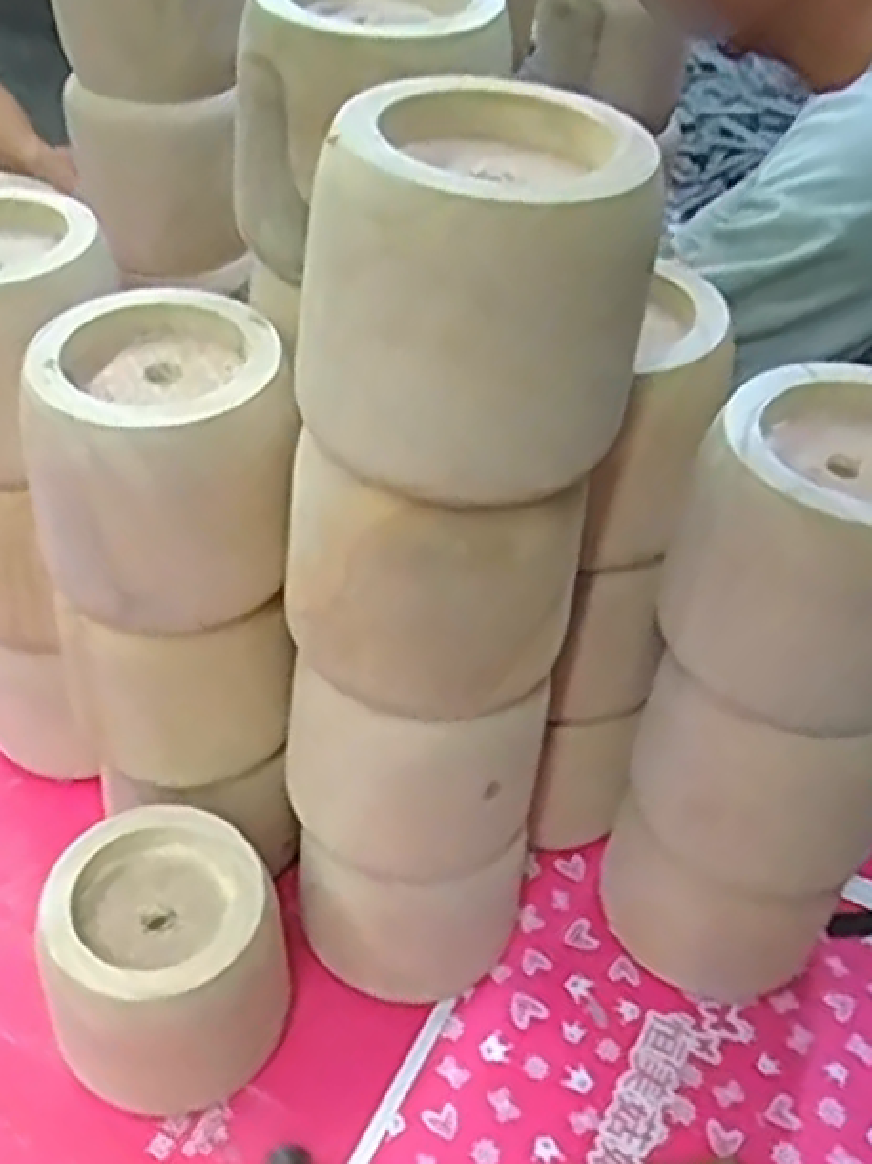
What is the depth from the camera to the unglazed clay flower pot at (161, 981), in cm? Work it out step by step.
Opposite edges: (161, 805), (161, 1118)
Actual size across the line of sight ≈ 17.9 cm
Size in pixels = 1118 - 805 = 313 px
Focal length ≈ 1210 px
Distance = focal length * actual size / size in pixels = 1210 * 17.9 / 313 = 69.2 cm
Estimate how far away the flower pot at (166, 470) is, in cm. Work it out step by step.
Opposite edges: (158, 289), (158, 634)
Actual size across the line of sight ≈ 17.2 cm
Size in pixels = 634 - 289 = 345 px
Distance = focal length * actual size / size in pixels = 1210 * 17.2 / 345 = 60.3 cm
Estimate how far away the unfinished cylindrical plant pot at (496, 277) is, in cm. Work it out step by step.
Opposite edges: (480, 77), (480, 505)
Actual size across the line of sight ≈ 16.8 cm
Size in pixels = 505 - 77 = 428 px
Distance = focal length * actual size / size in pixels = 1210 * 16.8 / 428 = 47.5 cm
